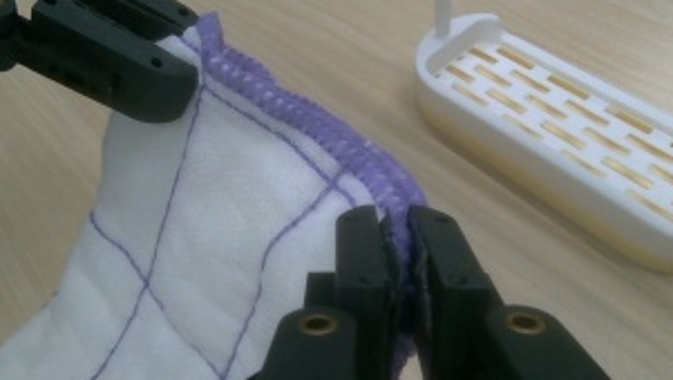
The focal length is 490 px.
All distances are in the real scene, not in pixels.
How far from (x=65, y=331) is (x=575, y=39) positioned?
28.9cm

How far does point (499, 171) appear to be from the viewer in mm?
223

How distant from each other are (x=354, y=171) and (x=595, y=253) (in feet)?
0.47

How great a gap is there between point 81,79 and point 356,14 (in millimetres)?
208

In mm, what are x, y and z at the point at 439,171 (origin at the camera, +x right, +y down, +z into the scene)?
(49, -9, 231)

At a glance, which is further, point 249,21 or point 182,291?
point 249,21

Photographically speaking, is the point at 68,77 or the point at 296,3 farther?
the point at 296,3

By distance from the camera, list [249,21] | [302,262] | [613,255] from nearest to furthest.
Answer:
1. [302,262]
2. [613,255]
3. [249,21]

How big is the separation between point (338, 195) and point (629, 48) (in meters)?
0.23

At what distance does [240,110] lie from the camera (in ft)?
0.39

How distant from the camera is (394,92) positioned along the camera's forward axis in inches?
10.40

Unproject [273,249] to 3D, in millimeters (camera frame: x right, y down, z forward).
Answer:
(-15, 14, 115)

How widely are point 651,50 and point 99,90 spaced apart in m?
0.27

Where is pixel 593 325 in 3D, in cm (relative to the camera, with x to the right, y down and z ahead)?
(9.8, 5.2, 18.0)

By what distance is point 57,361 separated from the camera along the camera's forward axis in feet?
0.61

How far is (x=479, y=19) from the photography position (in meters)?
0.25

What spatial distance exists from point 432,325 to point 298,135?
0.174 feet

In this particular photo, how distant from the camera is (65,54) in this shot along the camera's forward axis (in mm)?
126

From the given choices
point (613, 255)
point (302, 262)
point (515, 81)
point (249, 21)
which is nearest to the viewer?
point (302, 262)

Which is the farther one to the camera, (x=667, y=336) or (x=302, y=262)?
(x=667, y=336)

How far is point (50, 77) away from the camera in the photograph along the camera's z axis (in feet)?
0.42

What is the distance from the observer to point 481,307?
0.241 feet

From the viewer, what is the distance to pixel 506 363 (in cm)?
6.0
